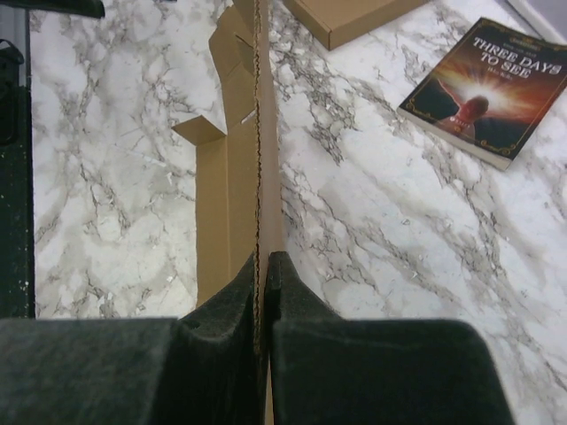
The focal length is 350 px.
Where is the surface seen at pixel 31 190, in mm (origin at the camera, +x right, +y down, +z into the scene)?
(-331, -30, 450)

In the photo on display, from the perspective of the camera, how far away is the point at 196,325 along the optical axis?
0.237ft

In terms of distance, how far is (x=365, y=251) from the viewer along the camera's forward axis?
372 millimetres

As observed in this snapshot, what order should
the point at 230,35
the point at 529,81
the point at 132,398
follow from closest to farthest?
1. the point at 132,398
2. the point at 230,35
3. the point at 529,81

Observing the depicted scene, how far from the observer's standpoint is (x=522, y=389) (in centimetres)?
30.7

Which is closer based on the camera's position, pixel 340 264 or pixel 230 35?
pixel 230 35

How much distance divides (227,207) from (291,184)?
0.322ft

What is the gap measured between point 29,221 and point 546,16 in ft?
2.459

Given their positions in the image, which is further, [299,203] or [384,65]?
[384,65]

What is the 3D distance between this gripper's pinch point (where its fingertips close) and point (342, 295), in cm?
22.6

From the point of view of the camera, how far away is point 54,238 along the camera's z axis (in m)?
0.413

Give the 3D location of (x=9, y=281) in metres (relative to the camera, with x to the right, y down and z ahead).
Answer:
(-0.318, 0.077, 0.397)

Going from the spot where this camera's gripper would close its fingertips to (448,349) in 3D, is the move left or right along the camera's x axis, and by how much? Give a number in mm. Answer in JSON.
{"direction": "right", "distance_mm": 22}

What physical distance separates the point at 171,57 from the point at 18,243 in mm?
329

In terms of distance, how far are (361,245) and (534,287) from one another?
17.3 centimetres

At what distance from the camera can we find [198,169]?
418 millimetres

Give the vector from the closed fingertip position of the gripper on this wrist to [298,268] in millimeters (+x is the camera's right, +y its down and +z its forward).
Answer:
(21, 40, 222)

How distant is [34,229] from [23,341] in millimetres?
480

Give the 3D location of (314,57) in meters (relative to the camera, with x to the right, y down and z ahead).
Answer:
(0.043, -0.224, 0.497)

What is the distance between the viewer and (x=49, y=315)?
37.5cm

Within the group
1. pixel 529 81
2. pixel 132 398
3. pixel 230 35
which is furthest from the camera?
pixel 529 81

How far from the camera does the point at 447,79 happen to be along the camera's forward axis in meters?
0.448

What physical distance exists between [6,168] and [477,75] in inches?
25.04

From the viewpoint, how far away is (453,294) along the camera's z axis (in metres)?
0.346

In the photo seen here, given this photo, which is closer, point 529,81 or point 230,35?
point 230,35

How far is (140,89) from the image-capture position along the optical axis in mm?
503

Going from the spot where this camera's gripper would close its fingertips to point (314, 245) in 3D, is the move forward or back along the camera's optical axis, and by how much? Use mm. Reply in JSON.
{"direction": "forward", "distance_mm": 231}
